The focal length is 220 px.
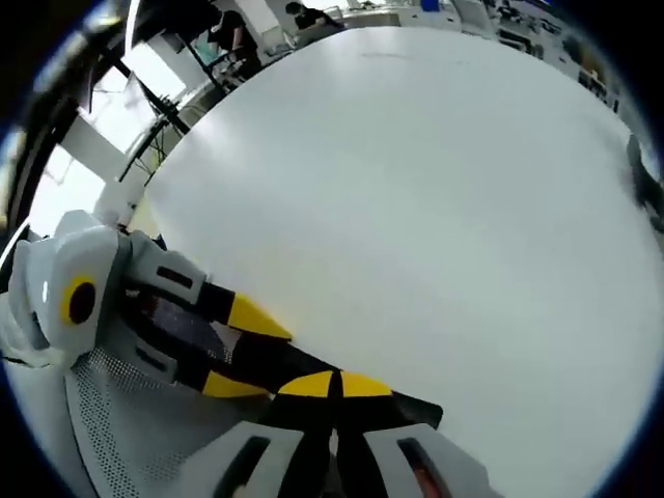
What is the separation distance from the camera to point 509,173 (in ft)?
0.450

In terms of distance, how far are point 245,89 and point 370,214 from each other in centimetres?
65.0

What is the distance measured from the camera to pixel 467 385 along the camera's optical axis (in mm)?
103

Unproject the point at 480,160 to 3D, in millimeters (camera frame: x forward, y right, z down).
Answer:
(151, 137, -99)

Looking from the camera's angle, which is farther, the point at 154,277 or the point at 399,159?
the point at 399,159

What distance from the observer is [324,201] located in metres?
0.186

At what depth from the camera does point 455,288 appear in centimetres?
12.7

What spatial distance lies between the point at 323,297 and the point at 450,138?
197 mm

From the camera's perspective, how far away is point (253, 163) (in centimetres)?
25.0

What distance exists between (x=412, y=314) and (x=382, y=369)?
4.0 centimetres

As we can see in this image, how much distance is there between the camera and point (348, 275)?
0.511 ft

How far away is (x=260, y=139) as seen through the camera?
0.271 m

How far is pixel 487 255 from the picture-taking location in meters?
0.126

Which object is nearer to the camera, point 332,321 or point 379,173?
point 332,321

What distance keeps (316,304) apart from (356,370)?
0.179ft

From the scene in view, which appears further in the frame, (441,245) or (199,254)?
(199,254)

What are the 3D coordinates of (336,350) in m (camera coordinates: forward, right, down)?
(0.139, 0.002, 0.056)

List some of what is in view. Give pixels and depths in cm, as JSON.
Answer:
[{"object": "broad white tabletop", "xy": [414, 208], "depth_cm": 15.7}, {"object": "remote", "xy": [273, 358], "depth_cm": 13.3}]
